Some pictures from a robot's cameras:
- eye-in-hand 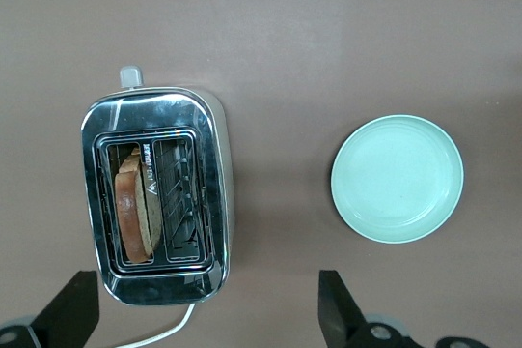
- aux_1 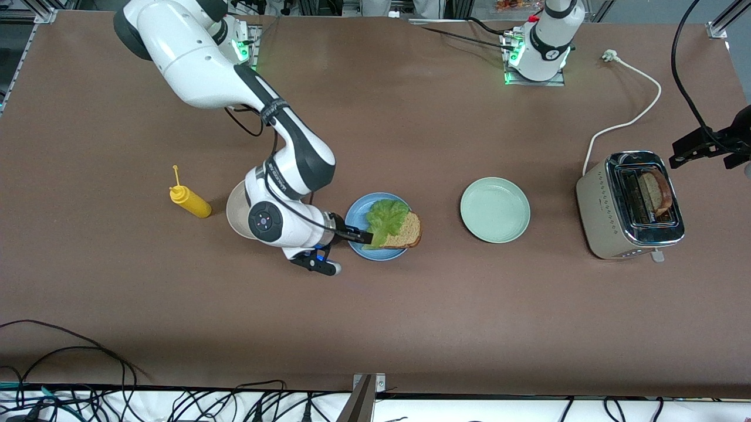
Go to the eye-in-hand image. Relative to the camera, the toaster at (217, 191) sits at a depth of forty-one centimetres.
